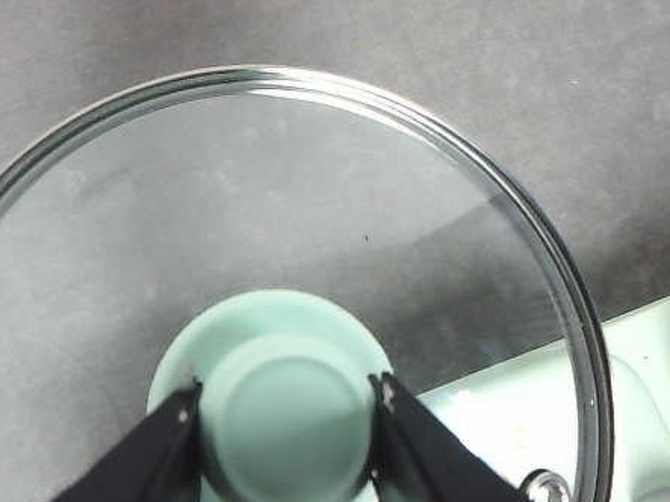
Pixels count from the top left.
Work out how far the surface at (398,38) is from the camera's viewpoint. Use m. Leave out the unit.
0.41
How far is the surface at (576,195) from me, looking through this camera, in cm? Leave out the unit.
40
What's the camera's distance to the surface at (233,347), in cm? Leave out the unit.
12
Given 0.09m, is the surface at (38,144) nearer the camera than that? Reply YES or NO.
NO
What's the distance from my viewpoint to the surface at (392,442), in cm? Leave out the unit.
10
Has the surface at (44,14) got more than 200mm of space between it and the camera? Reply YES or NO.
YES
